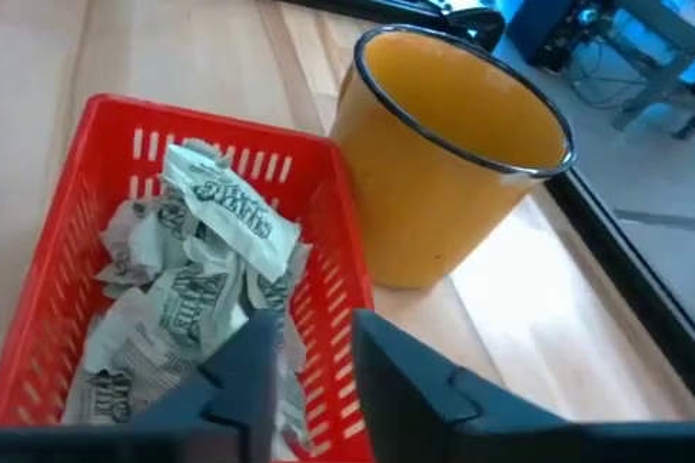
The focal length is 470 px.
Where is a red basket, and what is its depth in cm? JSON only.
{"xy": [60, 286], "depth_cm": 15.2}
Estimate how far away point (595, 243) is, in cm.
32.4
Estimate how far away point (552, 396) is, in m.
0.238
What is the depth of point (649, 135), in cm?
264.8
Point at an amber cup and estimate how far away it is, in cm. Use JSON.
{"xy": [454, 150], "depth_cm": 17.6}
